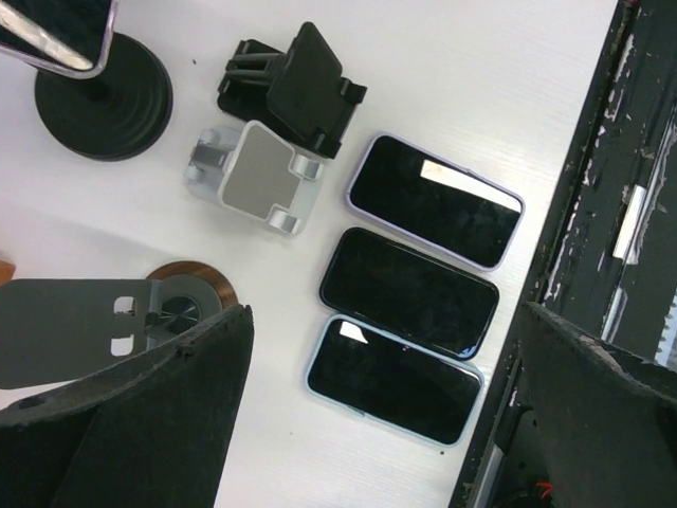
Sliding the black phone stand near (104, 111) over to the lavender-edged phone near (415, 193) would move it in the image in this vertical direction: down.
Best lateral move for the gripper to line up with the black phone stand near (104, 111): left.
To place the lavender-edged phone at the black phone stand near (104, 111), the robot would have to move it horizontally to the left in the image.
